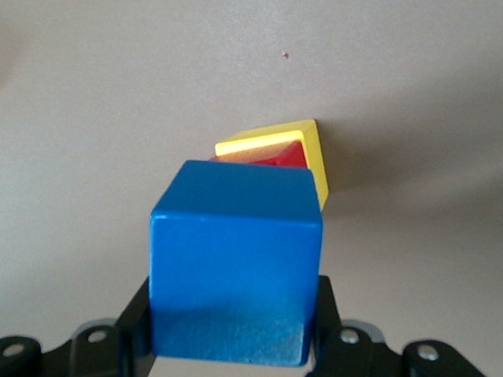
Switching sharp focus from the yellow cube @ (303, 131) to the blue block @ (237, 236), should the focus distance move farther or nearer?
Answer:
nearer
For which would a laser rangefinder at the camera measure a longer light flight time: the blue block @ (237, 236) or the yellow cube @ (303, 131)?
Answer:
the yellow cube
